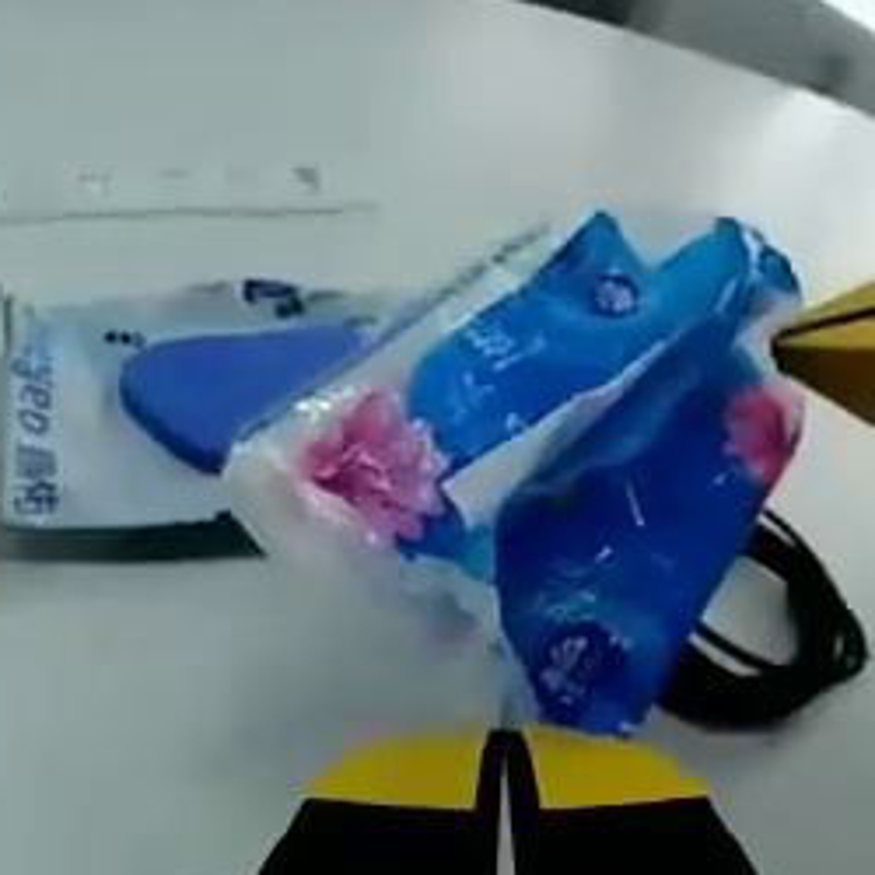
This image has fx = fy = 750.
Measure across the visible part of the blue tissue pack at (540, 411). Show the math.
Physical size: about 9.4 cm
Edges: (398, 316), (739, 543)
Apparent size = sqrt((739 - 398)^2 + (543 - 316)^2) = 410 px
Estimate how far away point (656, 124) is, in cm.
71.2
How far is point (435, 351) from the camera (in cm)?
16.1
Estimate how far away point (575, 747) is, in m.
0.098
